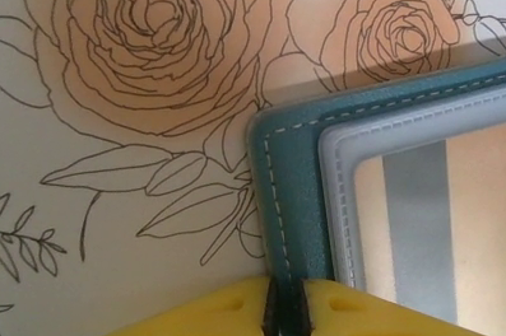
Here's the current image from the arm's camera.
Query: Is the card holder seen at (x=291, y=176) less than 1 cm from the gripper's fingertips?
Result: No.
